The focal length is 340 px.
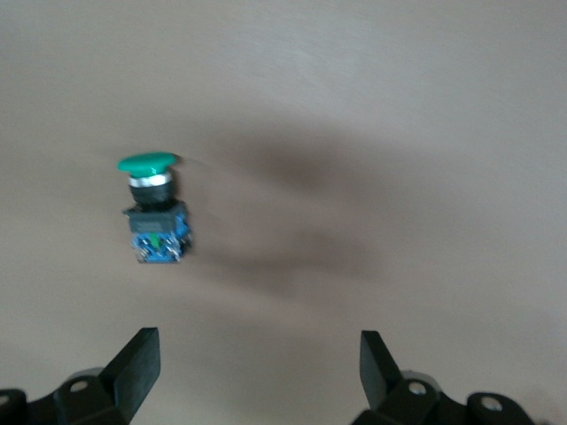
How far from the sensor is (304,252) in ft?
0.890

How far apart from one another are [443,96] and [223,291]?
22.2cm

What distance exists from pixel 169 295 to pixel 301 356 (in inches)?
5.02

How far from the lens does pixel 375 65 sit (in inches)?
8.89

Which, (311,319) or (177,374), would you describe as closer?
(311,319)

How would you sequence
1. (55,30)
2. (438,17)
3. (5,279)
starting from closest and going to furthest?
(438,17) < (55,30) < (5,279)

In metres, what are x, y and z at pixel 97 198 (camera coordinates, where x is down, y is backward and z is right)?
(-0.012, -0.274, -0.152)

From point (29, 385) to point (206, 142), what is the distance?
31.6cm

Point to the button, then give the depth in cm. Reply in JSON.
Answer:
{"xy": [152, 212], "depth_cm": 24.4}

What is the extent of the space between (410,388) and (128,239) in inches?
9.75

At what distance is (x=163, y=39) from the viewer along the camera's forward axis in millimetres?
232

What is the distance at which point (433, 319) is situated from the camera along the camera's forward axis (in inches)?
11.00

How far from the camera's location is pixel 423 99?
229mm

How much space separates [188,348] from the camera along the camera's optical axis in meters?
0.311

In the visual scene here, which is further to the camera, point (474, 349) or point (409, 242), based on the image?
point (474, 349)

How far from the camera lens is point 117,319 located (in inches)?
12.14

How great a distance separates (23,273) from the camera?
0.302 m

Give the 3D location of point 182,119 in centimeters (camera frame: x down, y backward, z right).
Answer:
(-6.8, -24.8, -7.5)
